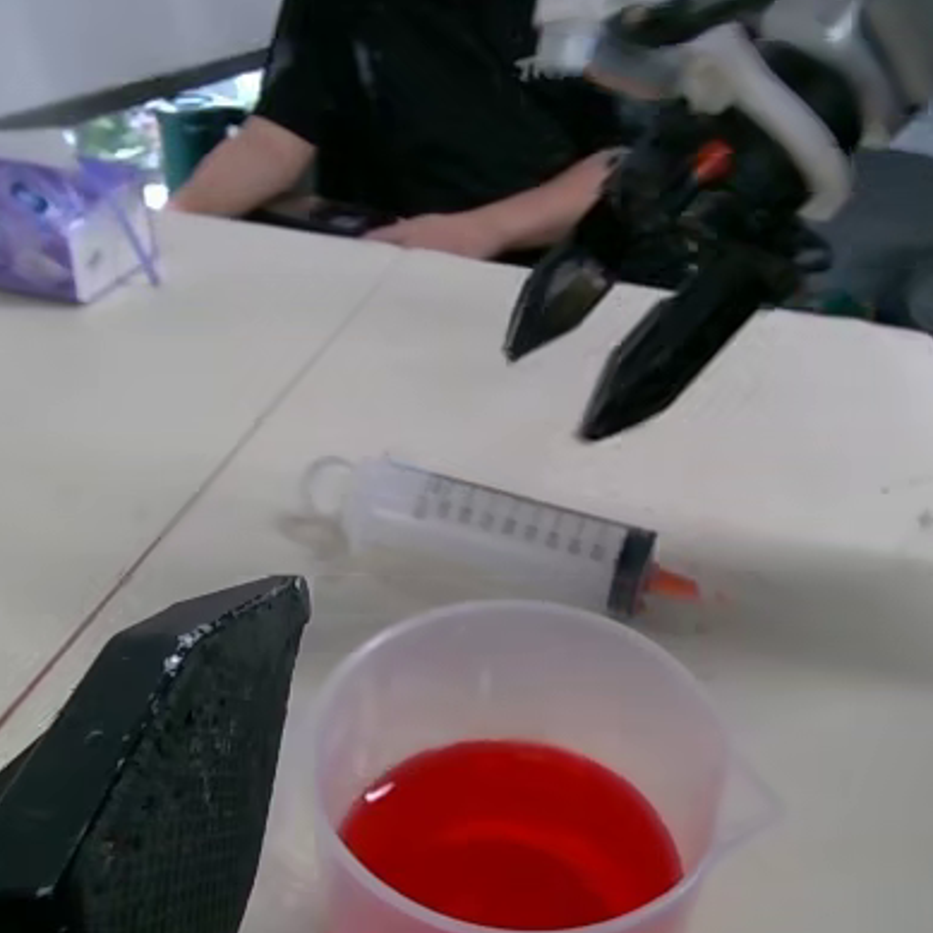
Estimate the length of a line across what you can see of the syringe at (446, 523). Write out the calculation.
Real size ≈ 18.2 cm
Edges: (305, 490), (697, 584)
Size in pixels = √((697 - 305)² + (584 - 490)²) = 403 px
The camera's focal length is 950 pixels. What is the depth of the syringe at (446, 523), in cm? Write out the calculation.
Distance = focal length × real size / size in pixels = 950 × 18.2 / 403 = 42.9 cm
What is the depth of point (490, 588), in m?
0.391
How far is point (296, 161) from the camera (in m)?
1.087
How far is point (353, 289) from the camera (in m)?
0.639
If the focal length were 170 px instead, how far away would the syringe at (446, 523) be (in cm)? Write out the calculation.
Distance = focal length × real size / size in pixels = 170 × 18.2 / 403 = 7.7 cm
